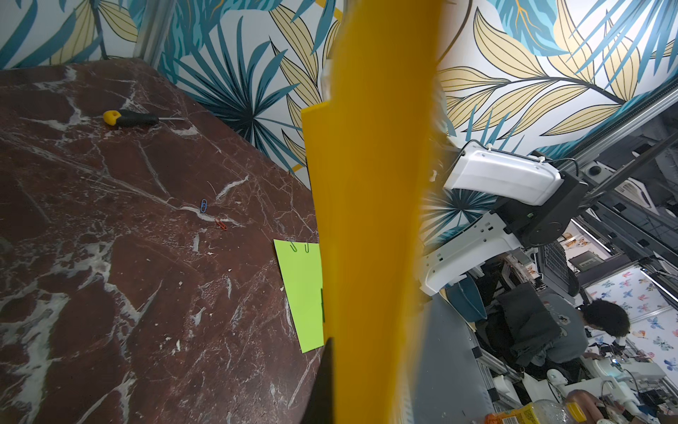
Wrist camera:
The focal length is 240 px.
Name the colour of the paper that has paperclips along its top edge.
Bright yellow-green
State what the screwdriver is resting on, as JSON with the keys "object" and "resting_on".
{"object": "screwdriver", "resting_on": "dark reddish-brown tabletop"}
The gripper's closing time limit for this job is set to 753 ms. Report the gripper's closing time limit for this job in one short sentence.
The gripper's closing time limit is 753 ms.
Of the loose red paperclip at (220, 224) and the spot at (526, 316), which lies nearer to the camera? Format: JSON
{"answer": "loose red paperclip at (220, 224)"}
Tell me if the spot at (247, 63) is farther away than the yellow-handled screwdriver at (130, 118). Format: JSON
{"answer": true}
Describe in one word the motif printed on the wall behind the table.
Leaves
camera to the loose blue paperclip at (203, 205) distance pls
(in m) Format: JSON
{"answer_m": 0.441}
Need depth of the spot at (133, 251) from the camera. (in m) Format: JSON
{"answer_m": 0.322}
